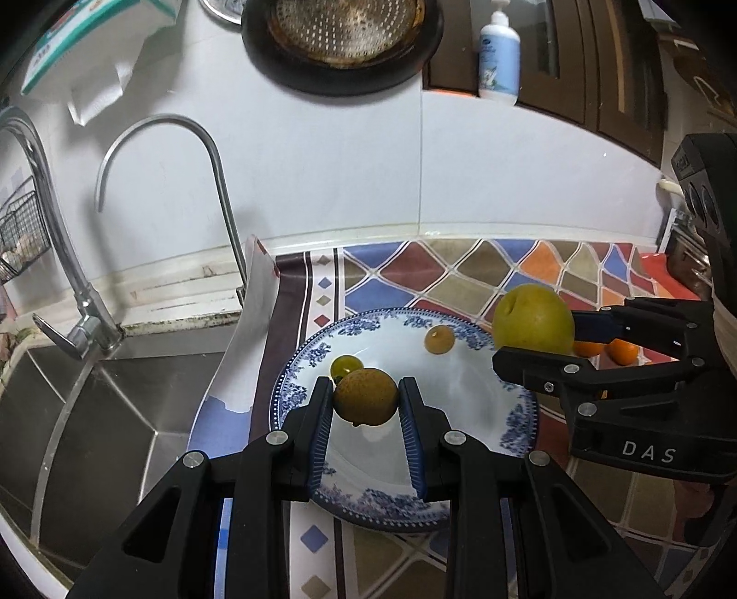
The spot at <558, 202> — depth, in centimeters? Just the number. 37.1
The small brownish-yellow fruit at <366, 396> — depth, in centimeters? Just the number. 10.8
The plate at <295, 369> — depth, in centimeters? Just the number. 24.3
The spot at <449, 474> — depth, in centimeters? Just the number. 6.5
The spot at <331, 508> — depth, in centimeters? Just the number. 14.5
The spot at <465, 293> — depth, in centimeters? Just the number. 34.4
